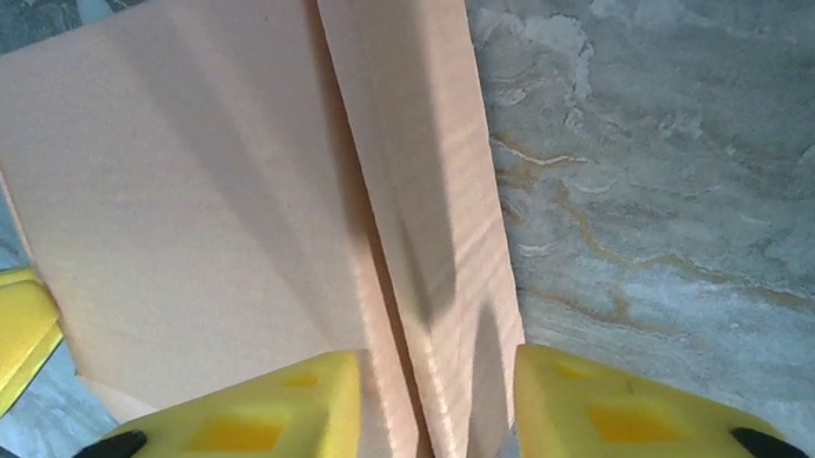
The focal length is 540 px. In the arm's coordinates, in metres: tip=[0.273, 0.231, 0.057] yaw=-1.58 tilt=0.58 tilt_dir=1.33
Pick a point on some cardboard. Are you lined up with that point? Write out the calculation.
Cardboard: at (186, 175)
Spot straight below the gripper: (449, 361)
Gap right in the picture ≈ -0.058 m
Gap up in the picture ≈ 0.028 m
Picture right, in the arm's axes = (cos(yaw), sin(yaw)) = (cos(-1.58), sin(-1.58)) = (-0.009, -1.000)
Picture up, in the arm's axes = (-sin(yaw), cos(yaw)) = (1.000, -0.009)
Move = gap right × picture right + gap up × picture up = -0.058 × (-0.009, -1.000) + 0.028 × (1.000, -0.009) = (0.029, 0.058) m
New position = tip + move = (0.273, 0.231) + (0.029, 0.058) = (0.302, 0.289) m
Length of the move = √(0.029² + 0.058²) = 0.065 m
Lined up (within 0.02 m)? 0.065 ≥ 0.02, so no
